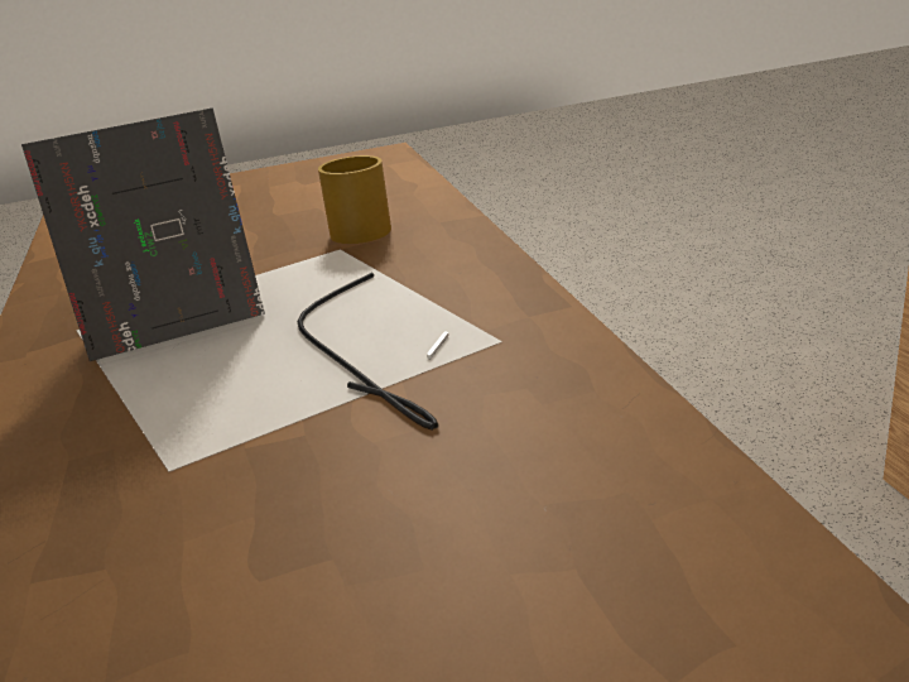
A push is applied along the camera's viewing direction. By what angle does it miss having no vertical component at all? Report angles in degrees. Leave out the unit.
26

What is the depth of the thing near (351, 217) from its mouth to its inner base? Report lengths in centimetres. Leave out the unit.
7.5

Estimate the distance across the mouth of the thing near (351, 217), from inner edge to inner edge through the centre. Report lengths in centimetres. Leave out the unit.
6.1

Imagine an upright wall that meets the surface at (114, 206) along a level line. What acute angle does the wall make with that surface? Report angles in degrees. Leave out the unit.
11

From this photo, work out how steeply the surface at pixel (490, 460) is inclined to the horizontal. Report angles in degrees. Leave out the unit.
0

